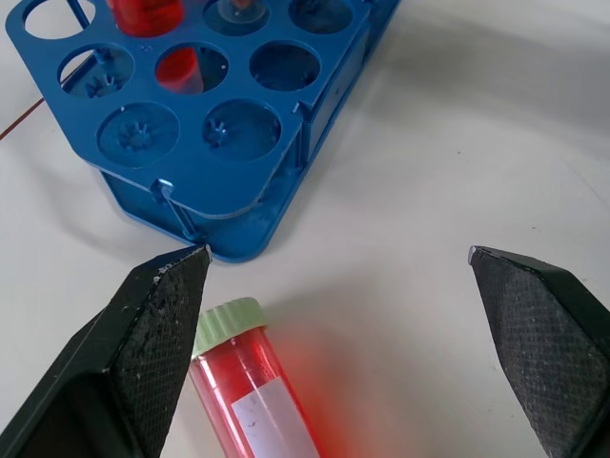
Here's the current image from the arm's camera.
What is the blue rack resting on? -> A white surface
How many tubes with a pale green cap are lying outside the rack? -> One
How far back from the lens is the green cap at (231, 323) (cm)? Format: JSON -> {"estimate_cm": 12.9}
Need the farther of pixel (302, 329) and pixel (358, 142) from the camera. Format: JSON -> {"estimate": "pixel (358, 142)"}
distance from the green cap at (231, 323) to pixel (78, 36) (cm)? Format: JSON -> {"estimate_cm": 12.7}
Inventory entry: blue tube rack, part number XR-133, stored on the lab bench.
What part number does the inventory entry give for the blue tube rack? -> The part number given is XR-133.
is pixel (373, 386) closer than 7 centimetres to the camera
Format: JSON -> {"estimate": false}
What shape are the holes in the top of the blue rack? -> Round
